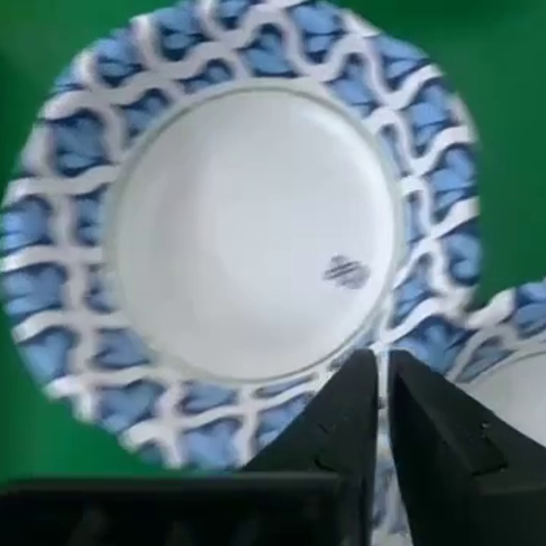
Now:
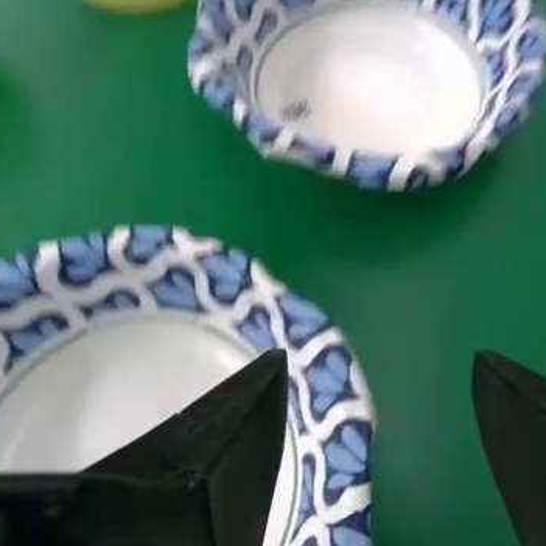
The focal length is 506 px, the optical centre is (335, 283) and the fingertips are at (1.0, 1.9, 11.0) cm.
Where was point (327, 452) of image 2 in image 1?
[432, 181]
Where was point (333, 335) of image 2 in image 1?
[431, 71]
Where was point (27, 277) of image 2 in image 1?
[130, 49]
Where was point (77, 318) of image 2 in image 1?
[178, 92]
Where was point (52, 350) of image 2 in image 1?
[161, 127]
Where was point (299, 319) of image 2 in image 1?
[395, 58]
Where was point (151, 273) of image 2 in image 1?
[242, 35]
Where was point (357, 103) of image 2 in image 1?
out of view
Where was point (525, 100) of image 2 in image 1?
out of view
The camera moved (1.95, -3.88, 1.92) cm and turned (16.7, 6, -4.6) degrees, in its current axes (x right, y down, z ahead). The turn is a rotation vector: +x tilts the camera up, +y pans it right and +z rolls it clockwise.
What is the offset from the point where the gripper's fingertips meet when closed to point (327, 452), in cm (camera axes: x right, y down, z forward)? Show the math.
Same point in image 1: (432, 181)
Lens distortion: small
Corrected for the turn = (432, 181) rotated by (-16.7, -6, 4.6) degrees = (378, 336)
Parallax in y = 336 - 452 = -116 px
Pixels from centre = 336 - 283 = 53 px
Depth = (focal length × move down - pixels from centre × move ahead) / parallax = (506 × (-3.88) - 53 × 1.92) / (-116) = (-1963.28 - 101.76) / (-116) = -2065.04 / (-116) = 17.8 cm
Right of the camera = (x - centre x) × depth / focal length = (327 - 335) × 17.8 / 506 = -0.3 cm
Down from the camera = (y - centre y) × depth / focal length = (452 - 283) × 17.8 / 506 = 5.9 cm
From the fingertips = (right, down, depth) - fingertips = (-0.3, 5.9, 17.8) - (1.0, 1.9, 11.0) = (-1.3, 4.0, 6.8) cm
Would closing now pinch that exact spot? no
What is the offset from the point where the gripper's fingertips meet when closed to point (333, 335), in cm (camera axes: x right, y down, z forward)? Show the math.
Same point in image 1: (431, 71)
Lens distortion: small
Corrected for the turn = (431, 71) rotated by (-16.7, -6, 4.6) degrees = (381, 237)
Parallax in y = 237 - 335 = -98 px
Pixels from centre = 237 - 283 = -46 px
Depth = (focal length × move down - pixels from centre × move ahead) / parallax = (506 × (-3.88) - (-46) × 1.92) / (-98) = (-1963.28 - (-88.32)) / (-98) = -1874.96 / (-98) = 19.1 cm
Right of the camera = (x - centre x) × depth / focal length = (333 - 335) × 19.1 / 506 = -0.1 cm
Down from the camera = (y - centre y) × depth / focal length = (335 - 283) × 19.1 / 506 = 2.0 cm
From the fingertips = (right, down, depth) - fingertips = (-0.1, 2.0, 19.1) - (1.0, 1.9, 11.0) = (-1.1, 0.1, 8.1) cm
Would closing now pinch that exact spot? no
